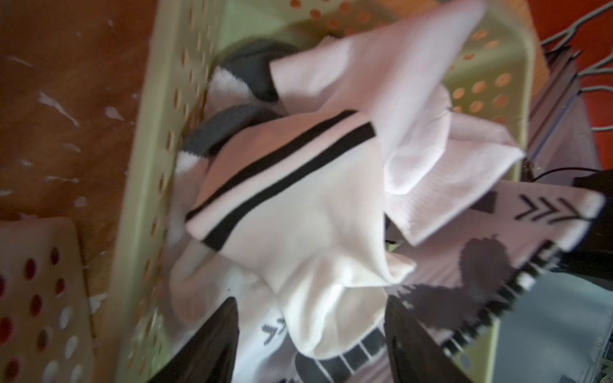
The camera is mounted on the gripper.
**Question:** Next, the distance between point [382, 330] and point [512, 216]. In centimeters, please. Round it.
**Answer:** About 9 centimeters, straight-line.

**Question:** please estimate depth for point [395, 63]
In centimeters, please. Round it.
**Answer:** Looks like 10 centimeters.

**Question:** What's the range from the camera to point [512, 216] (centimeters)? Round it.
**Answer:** Point [512, 216] sits about 12 centimeters away.

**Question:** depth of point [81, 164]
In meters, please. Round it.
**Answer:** Approximately 0.12 meters.

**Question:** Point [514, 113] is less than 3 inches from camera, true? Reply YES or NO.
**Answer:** NO

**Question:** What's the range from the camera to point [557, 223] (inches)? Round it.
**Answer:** It's roughly 4 inches from the lens.

